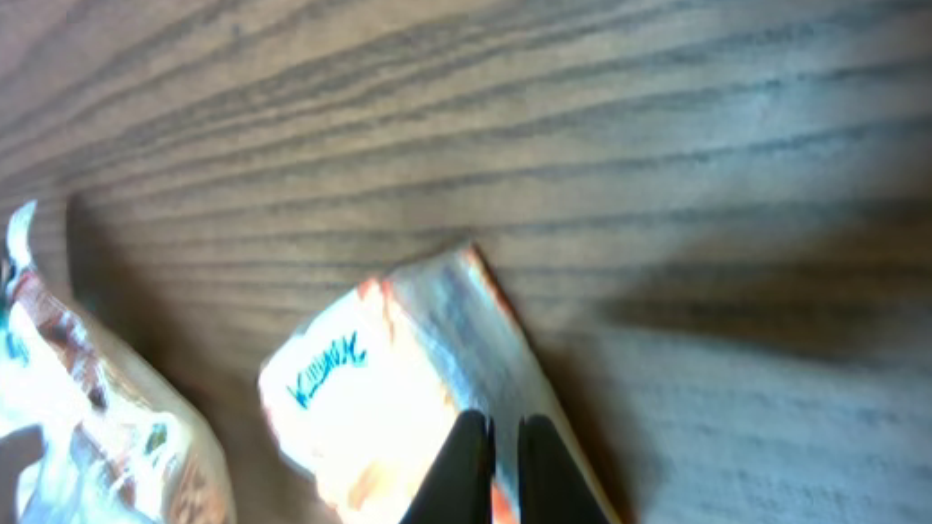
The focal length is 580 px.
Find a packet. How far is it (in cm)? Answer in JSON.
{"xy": [412, 354], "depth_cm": 10.6}
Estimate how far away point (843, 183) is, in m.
0.085
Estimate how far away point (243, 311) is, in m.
0.173
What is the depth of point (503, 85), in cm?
10.9
